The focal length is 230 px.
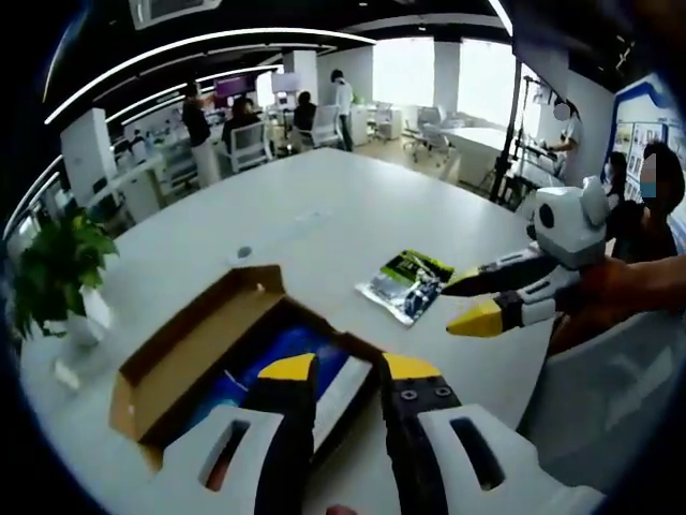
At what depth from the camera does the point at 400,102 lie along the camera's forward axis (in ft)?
14.053

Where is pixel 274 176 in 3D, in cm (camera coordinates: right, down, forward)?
(-30.0, -31.7, 82.4)

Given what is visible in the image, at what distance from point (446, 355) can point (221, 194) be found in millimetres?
852

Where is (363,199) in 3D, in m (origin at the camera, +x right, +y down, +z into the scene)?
(0.038, -0.167, 0.645)

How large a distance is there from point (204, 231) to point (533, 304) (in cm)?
70.8

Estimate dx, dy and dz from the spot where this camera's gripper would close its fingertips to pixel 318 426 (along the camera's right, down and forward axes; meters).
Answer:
(-0.029, 0.114, 0.050)

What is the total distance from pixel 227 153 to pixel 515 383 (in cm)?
295.8

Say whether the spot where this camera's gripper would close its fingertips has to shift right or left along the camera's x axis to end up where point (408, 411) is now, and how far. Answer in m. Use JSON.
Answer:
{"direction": "right", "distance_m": 0.022}

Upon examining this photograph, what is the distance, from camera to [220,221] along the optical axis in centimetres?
58.2

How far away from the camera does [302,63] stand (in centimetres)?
417.8

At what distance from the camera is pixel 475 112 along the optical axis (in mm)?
3338

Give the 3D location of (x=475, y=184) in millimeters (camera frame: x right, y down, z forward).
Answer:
(1396, -816, 2185)

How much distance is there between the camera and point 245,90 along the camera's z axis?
2331mm

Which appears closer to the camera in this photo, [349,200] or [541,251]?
[541,251]

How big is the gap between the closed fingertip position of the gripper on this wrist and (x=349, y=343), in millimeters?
121

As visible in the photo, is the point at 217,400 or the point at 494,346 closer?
the point at 217,400

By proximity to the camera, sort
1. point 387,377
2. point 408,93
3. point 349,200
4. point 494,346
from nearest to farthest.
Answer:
point 387,377
point 494,346
point 349,200
point 408,93

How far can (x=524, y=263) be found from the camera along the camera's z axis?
0.187m

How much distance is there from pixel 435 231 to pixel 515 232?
0.264m

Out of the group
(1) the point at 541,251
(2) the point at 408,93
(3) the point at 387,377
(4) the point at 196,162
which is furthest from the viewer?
(2) the point at 408,93

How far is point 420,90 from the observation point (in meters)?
3.846

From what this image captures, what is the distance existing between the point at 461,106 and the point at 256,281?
5021 mm

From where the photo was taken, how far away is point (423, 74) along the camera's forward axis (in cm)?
357.5

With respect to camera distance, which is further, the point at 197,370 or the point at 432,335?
the point at 432,335

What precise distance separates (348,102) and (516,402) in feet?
12.942

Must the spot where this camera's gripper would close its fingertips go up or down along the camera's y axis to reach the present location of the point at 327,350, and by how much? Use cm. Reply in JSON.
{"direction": "down", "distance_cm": 5.8}

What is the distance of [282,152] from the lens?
342.5 centimetres
